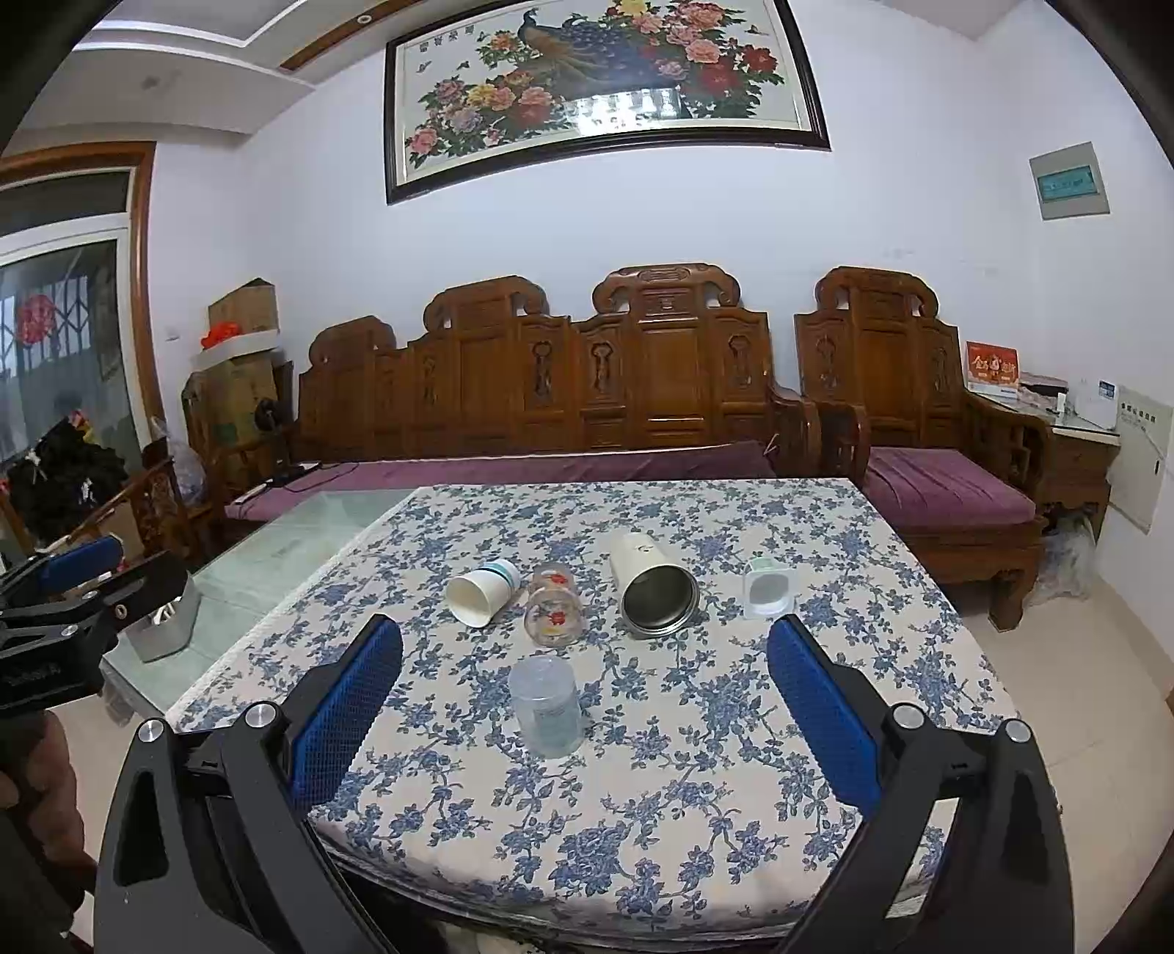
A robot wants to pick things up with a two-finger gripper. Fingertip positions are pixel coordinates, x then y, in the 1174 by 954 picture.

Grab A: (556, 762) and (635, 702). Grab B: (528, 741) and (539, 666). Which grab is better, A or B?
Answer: B

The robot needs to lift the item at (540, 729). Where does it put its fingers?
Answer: [[502, 709], [589, 692]]

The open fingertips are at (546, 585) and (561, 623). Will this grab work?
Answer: No

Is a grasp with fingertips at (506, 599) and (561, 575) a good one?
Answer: No

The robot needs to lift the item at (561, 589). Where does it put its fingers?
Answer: [[523, 600], [587, 597]]

